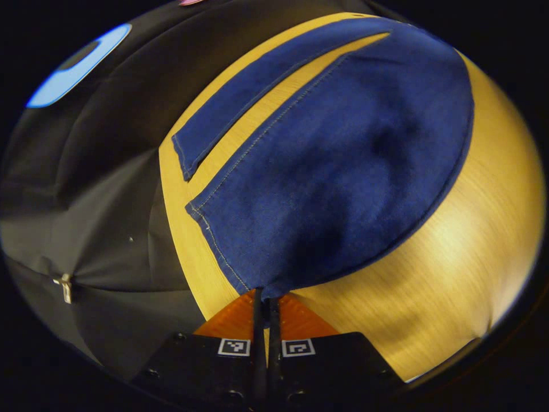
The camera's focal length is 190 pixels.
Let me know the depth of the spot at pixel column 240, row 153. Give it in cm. 18.9 cm
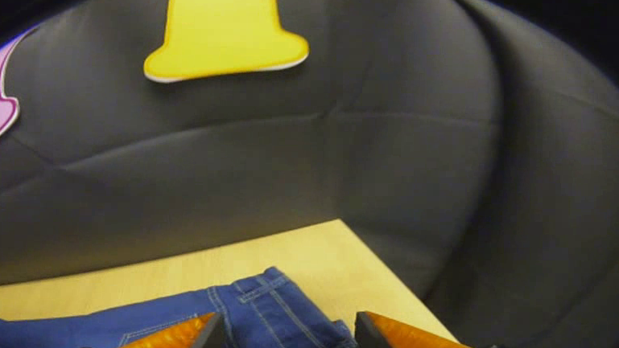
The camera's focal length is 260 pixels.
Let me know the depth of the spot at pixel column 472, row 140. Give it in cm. 35.6 cm
